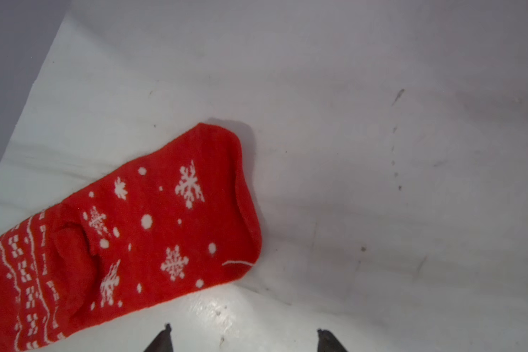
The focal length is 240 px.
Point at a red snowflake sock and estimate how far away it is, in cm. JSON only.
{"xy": [154, 235], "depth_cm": 12.9}
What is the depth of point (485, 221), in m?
0.102
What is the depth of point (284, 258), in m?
0.123
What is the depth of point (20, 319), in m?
0.158
